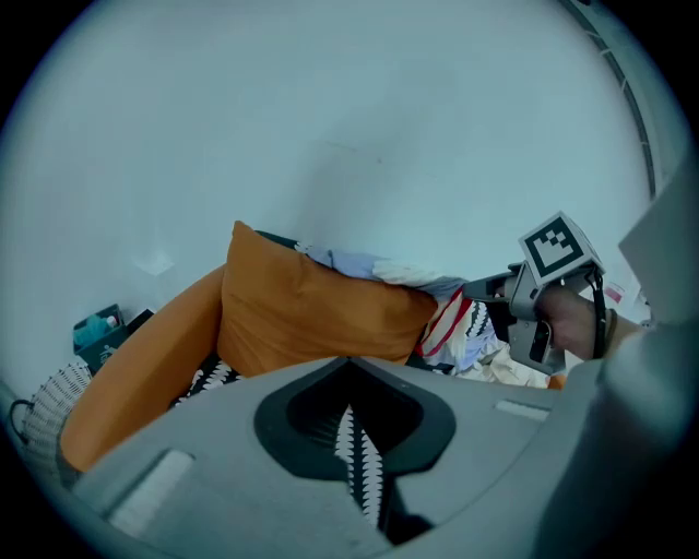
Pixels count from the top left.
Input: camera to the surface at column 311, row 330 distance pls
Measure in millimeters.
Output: about 311 millimeters
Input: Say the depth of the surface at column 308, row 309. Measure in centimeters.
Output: about 30.6 centimeters
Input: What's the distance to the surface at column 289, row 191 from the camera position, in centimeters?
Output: about 41.1 centimeters
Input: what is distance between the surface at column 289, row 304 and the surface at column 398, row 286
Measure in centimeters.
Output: about 23.4 centimeters
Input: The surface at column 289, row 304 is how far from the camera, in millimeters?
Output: about 302 millimeters
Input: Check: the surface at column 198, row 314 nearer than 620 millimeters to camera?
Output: yes
